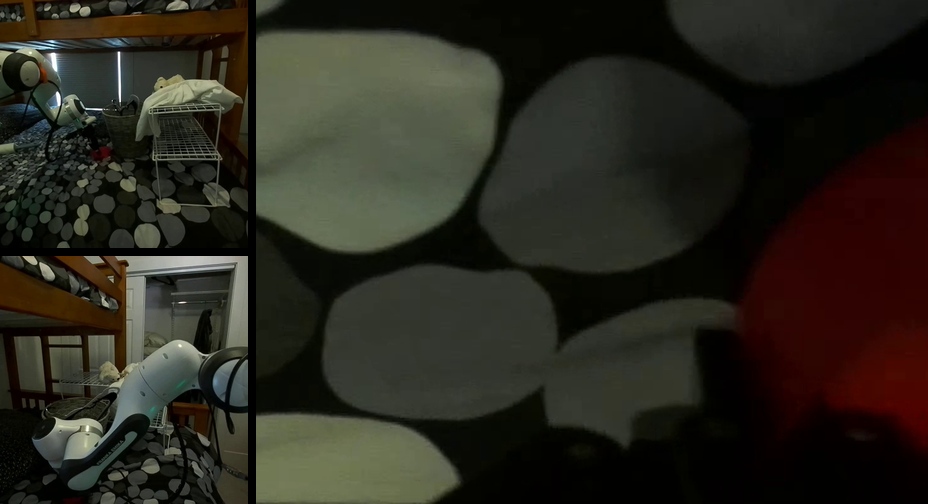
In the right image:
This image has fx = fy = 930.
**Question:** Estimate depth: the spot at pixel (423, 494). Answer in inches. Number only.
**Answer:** 10.2

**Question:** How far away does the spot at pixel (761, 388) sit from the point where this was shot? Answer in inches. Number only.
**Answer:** 6.1

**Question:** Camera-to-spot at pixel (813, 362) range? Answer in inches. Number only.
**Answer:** 5.6

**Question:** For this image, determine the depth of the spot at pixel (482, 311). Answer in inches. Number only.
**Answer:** 8.1

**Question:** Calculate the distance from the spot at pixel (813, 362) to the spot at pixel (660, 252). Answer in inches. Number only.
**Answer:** 2.0

